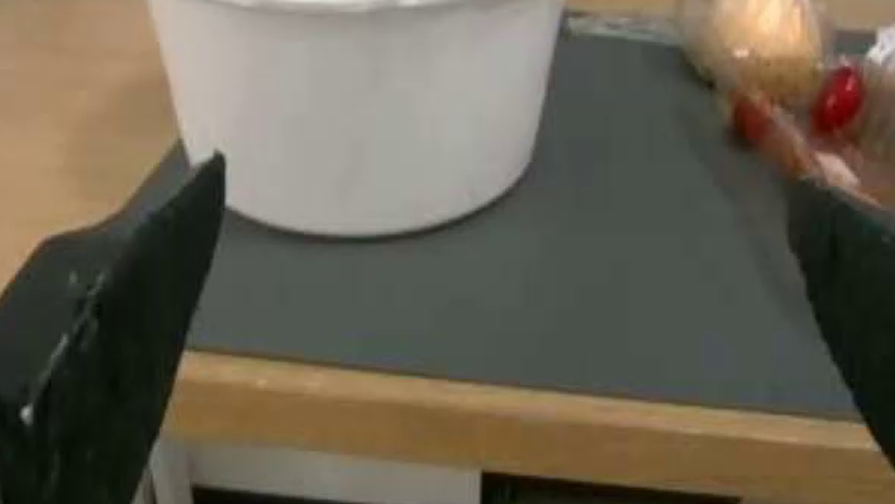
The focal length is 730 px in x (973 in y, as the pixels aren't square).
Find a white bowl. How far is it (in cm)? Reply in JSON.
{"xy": [355, 23], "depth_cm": 29.6}
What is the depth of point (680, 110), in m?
0.473
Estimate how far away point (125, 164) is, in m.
0.408
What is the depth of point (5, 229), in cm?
35.8
